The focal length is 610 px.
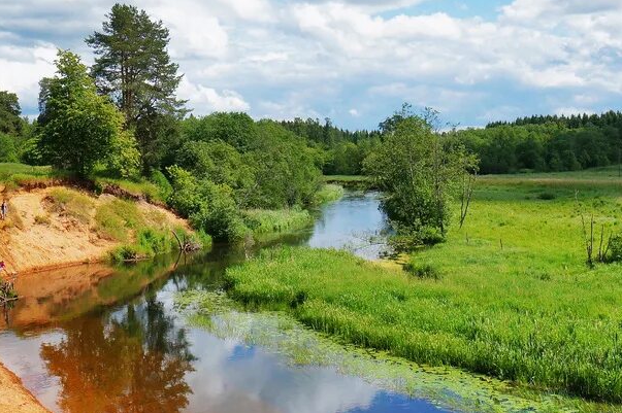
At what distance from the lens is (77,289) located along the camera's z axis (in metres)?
32.7

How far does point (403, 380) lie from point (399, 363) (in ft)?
4.40

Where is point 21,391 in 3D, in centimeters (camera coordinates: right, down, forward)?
(-819, 523, 1726)

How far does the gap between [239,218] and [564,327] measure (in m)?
36.9

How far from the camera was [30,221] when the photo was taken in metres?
40.6

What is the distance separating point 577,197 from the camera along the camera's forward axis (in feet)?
212

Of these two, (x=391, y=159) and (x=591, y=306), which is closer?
(x=591, y=306)

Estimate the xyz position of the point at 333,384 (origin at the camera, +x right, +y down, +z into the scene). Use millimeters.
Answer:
(671, 5372, 18587)

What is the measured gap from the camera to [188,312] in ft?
90.7

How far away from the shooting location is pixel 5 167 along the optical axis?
46.6m

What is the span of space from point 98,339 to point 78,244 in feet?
64.3

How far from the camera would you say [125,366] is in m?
20.6

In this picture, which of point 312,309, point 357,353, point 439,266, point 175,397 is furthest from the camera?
point 439,266

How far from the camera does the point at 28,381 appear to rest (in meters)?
19.0

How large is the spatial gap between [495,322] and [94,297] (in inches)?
796

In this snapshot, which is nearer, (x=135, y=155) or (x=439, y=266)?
(x=439, y=266)

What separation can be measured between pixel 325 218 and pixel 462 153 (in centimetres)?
1966

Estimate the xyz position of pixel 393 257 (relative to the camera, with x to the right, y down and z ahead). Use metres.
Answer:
(5.15, 3.21, 38.56)

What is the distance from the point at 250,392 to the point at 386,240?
100ft

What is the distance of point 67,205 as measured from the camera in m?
43.1

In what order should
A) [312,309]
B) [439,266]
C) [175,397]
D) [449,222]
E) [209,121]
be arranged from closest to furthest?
[175,397]
[312,309]
[439,266]
[449,222]
[209,121]

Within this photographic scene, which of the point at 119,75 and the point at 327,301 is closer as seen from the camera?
the point at 327,301

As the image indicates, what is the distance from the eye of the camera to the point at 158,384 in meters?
18.9
